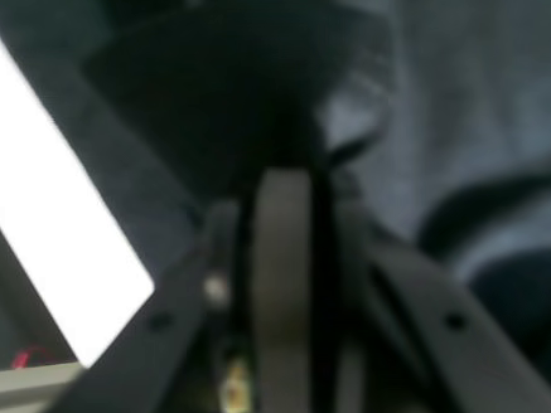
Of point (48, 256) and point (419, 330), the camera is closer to point (419, 330).
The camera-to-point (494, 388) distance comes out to 6.9 centimeters.
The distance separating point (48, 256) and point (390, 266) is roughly 17.5 centimeters.
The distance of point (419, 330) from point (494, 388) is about 1.2 centimeters.
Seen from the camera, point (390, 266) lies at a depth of 9.4 centimeters.
